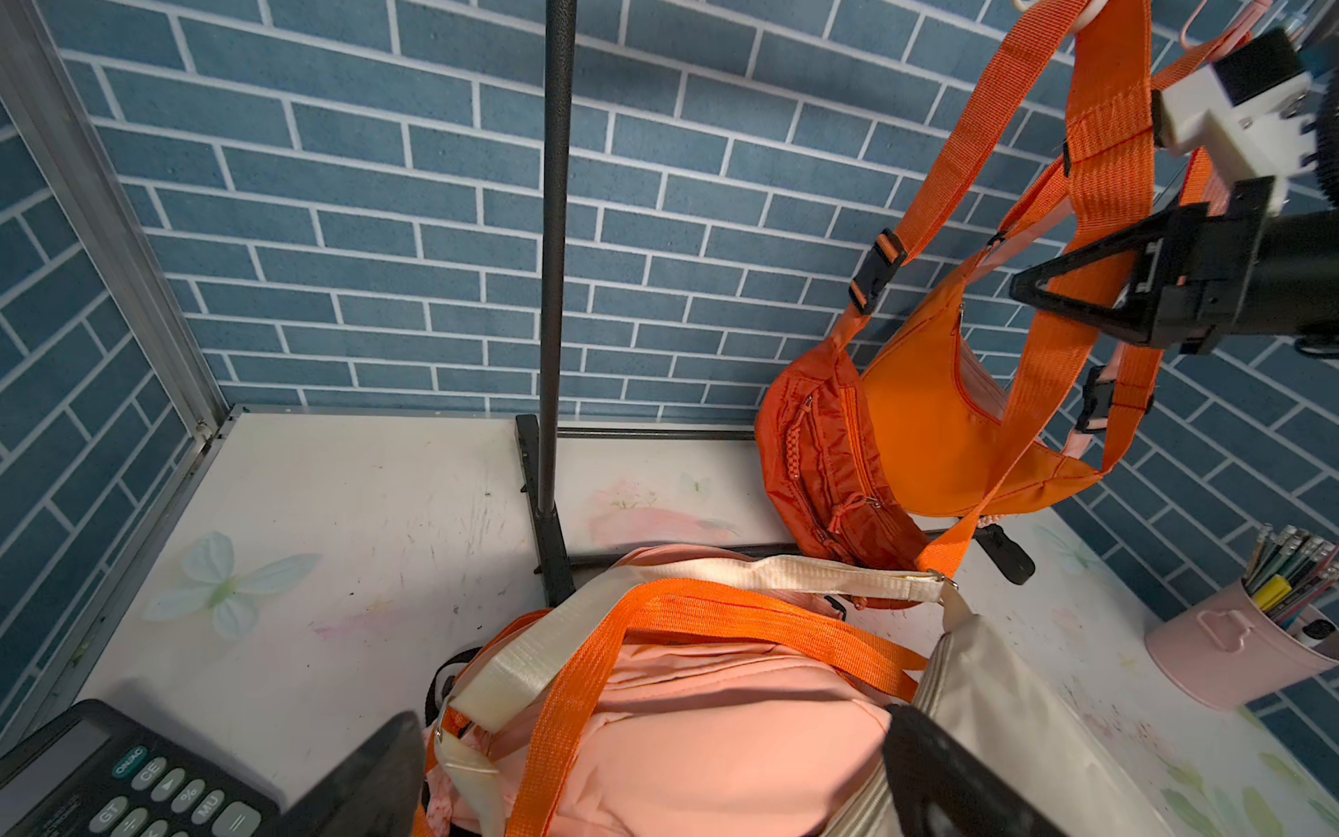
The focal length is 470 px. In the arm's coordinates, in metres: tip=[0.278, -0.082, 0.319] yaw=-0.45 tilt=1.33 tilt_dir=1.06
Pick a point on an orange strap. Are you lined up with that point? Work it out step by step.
Orange strap: at (676, 605)
Going straight down, the gripper lands: below the image
Offset right in the image ≈ 0.054 m
Offset up in the image ≈ 0.128 m
Image right, in the arm's axes = (cos(yaw), sin(yaw)) = (cos(-0.45), sin(-0.45)) = (0.900, -0.435)
Image up, in the arm's axes = (-sin(yaw), cos(yaw)) = (0.435, 0.900)
Move = offset right × image right + offset up × image up = 0.054 × (0.900, -0.435) + 0.128 × (0.435, 0.900) = (0.104, 0.092) m
Goal = tip + move = (0.278, -0.082) + (0.104, 0.092) = (0.382, 0.010) m
Distance to move = √(0.104² + 0.092²) = 0.139 m
Lined up (within 0.02 m)? 0.139 ≥ 0.02, so no
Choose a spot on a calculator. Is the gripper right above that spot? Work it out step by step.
Calculator: at (104, 777)
Going straight down, the gripper lands: below the image
Offset right in the image ≈ -0.273 m
Offset up in the image ≈ 0.052 m
Image right, in the arm's axes = (cos(yaw), sin(yaw)) = (cos(-0.45), sin(-0.45)) = (0.900, -0.435)
Image up, in the arm's axes = (-sin(yaw), cos(yaw)) = (0.435, 0.900)
Move = offset right × image right + offset up × image up = -0.273 × (0.900, -0.435) + 0.052 × (0.435, 0.900) = (-0.223, 0.166) m
Goal = tip + move = (0.278, -0.082) + (-0.223, 0.166) = (0.055, 0.084) m
Distance to move = √((-0.223)² + 0.166²) = 0.278 m
Lined up (within 0.02 m)? 0.278 ≥ 0.02, so no
